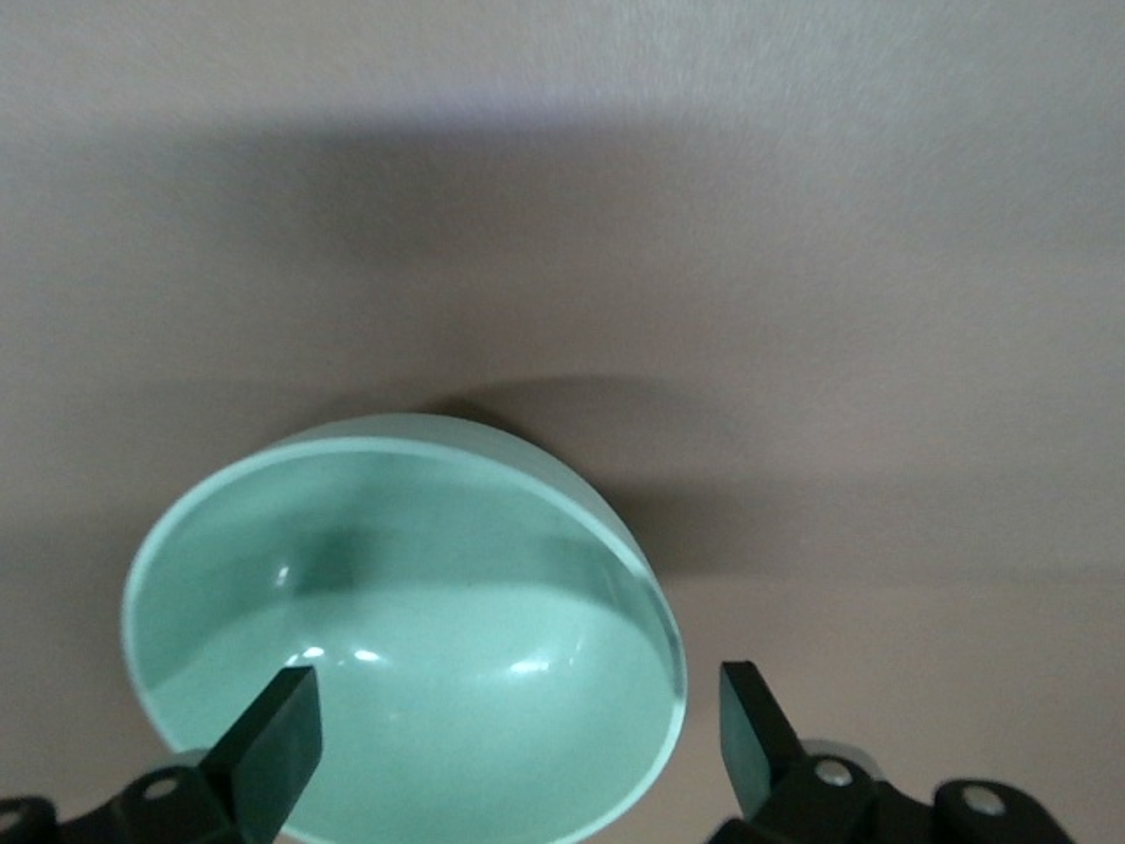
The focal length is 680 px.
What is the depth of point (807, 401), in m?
0.186
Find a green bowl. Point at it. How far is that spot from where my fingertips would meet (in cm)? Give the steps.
Where the fingertips would meet: pixel (522, 672), depth ≈ 16.4 cm
Green bowl: pixel (405, 635), depth ≈ 21.5 cm
Ahead = object depth − fingertip depth = 21.5 − 16.4 = 5.1 cm
Right of the fingertips ≈ -4.0 cm
Down from the fingertips ≈ 0.7 cm
Distance = √(ahead² + right² + down²) = √(5.1² + (-4.0)² + 0.7²) = 6.5 cm
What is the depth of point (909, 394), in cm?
18.4
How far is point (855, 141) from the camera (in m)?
0.158
